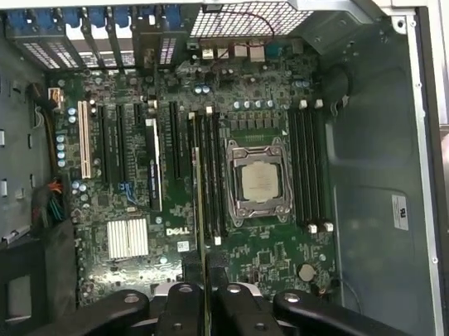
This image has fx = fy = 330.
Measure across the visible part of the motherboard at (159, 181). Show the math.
Physical span ≈ 31.0 cm
Edges: (64, 192), (325, 163)
Apparent span = sqrt((325 - 64)^2 + (192 - 163)^2) = 263 px
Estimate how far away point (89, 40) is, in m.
0.29
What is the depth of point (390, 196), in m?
0.30
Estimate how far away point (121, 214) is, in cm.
37.5
